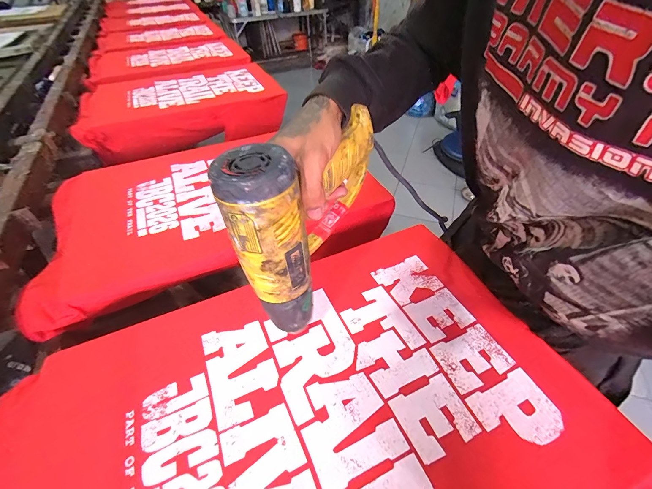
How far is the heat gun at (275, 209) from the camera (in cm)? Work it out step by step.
Opposite edges: (240, 146), (304, 329)
Real size ≈ 21.1 cm
Apparent size = √((304 - 240)² + (329 - 146)²) = 194 px
Focal length ≈ 300 px
Distance = focal length · real size / apparent size = 300 · 21.1 / 194 = 32.6 cm
